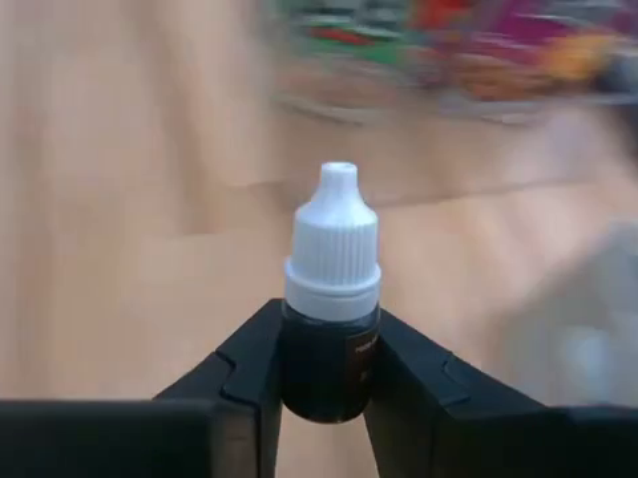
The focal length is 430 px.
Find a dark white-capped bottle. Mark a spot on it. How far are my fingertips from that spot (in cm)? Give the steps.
Where the fingertips would meet: at (328, 314), depth ≈ 10.9 cm
Dark white-capped bottle: at (330, 331), depth ≈ 7.9 cm
Forward = object depth - fingertip depth = 7.9 - 10.9 = -3.0 cm
Right of the fingertips ≈ -0.3 cm
Down from the fingertips ≈ -0.2 cm
Straight-line distance = √(forward² + right² + down²) = √((-3.0)² + (-0.3)² + (-0.2)²) = 3.0 cm
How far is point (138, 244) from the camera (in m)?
0.215
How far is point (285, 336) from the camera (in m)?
0.085
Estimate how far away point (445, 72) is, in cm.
27.3
